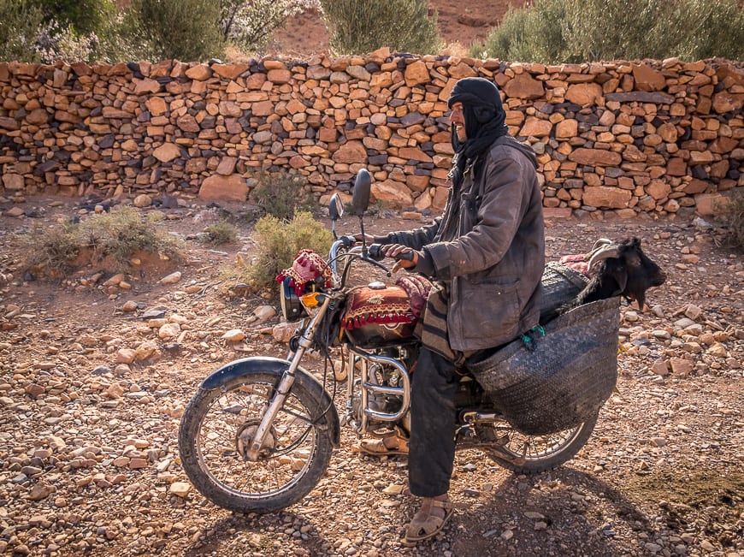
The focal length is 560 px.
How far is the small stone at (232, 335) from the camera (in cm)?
454.3
